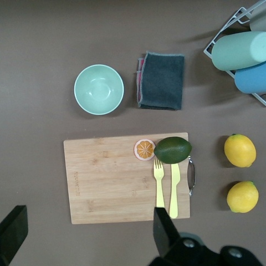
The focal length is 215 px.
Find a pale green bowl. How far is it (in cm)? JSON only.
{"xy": [98, 89], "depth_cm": 55.6}
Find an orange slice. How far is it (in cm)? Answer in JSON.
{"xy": [144, 149], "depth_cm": 56.3}
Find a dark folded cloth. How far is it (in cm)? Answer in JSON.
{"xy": [161, 81], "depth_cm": 54.4}
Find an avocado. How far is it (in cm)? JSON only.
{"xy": [172, 149], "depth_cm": 50.6}
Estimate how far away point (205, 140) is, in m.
0.57
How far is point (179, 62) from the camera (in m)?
0.54
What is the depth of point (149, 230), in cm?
60.5
